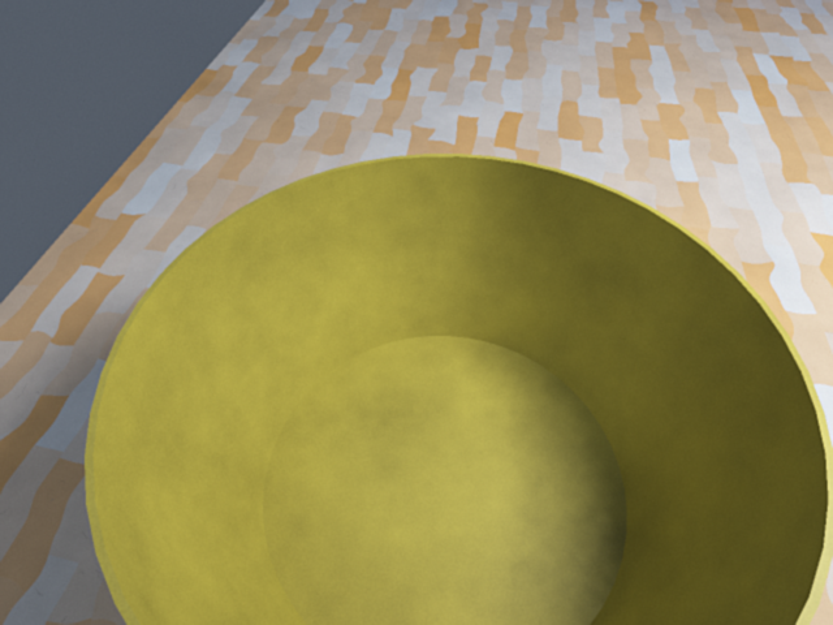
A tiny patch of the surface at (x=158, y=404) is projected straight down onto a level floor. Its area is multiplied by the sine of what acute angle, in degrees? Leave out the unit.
13
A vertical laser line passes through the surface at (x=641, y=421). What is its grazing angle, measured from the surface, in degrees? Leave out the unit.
24
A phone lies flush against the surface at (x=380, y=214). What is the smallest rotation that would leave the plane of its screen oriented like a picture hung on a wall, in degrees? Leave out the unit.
12
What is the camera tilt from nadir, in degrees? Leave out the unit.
40
